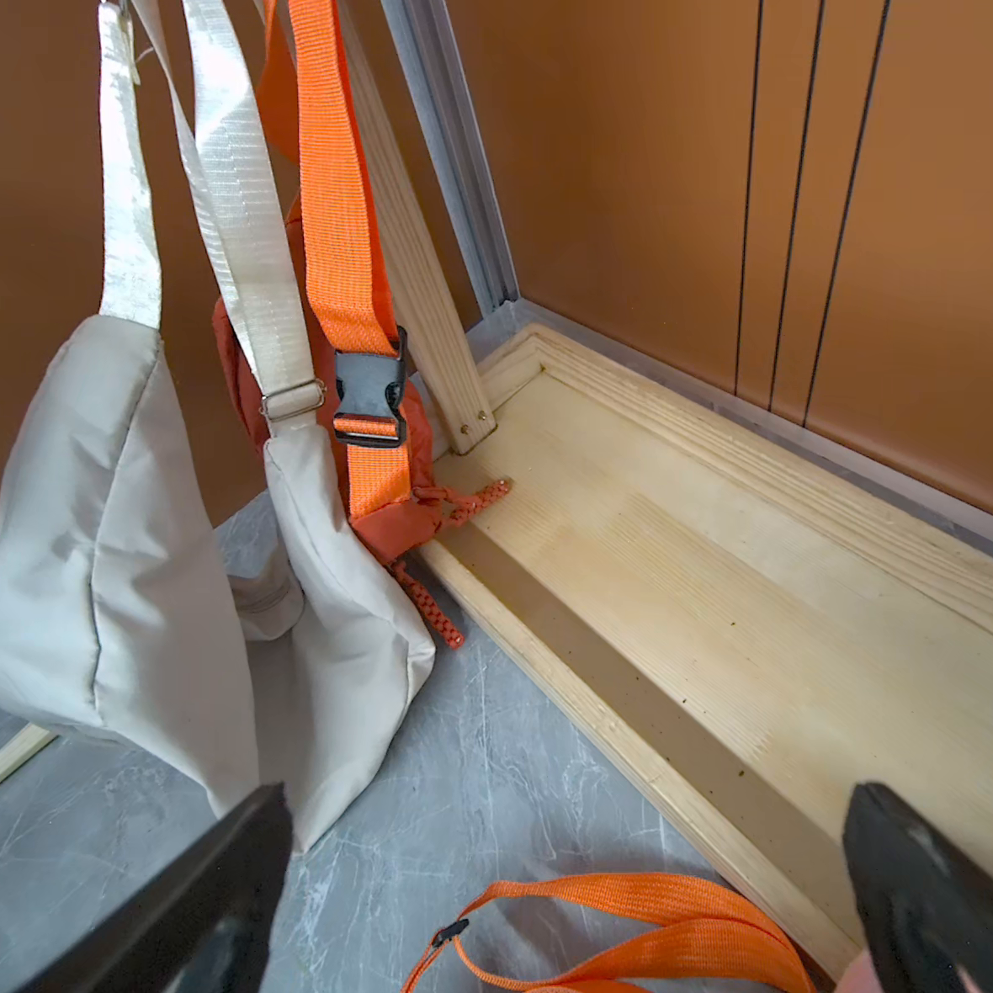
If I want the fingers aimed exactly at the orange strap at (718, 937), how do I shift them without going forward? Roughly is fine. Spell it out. Right eight centimetres; down twenty-four centimetres
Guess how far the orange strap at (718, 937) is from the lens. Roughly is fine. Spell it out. Thirty centimetres
